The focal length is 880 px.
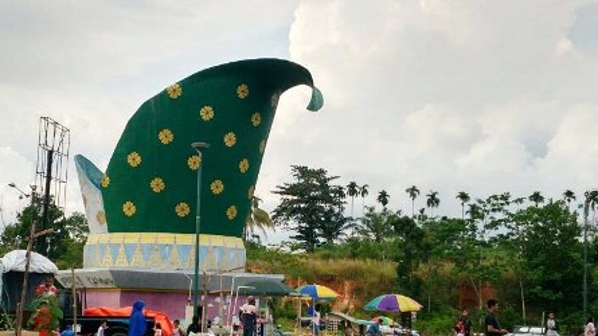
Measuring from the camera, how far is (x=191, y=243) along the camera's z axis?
36979mm

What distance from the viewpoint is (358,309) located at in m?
57.4

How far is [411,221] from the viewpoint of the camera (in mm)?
56078

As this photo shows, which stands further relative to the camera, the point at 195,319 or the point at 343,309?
the point at 343,309

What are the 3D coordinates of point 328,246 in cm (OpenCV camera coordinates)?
(251, 679, 7628)

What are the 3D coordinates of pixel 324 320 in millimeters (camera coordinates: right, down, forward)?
(1116, 6732, 38892)

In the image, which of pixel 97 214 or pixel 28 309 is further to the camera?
pixel 97 214

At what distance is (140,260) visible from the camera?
121 feet

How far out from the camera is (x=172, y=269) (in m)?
36.7

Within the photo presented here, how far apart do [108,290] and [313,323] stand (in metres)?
9.50

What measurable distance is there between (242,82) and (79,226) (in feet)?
137

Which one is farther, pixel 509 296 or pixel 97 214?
pixel 509 296

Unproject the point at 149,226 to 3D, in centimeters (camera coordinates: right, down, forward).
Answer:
(-635, 249, 3709)

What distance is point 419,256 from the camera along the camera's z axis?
55.4m

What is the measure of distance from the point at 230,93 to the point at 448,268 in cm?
2615

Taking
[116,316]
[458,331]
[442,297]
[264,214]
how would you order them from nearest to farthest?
1. [116,316]
2. [458,331]
3. [442,297]
4. [264,214]

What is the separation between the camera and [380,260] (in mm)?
64563

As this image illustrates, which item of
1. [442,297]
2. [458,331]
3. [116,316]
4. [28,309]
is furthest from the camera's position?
[442,297]

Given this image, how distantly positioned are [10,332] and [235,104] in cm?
2228

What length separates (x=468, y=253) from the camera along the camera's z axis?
56.4 meters

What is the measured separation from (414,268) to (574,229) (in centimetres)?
962

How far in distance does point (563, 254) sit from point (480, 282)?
533cm

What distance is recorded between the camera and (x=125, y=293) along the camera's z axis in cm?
3562
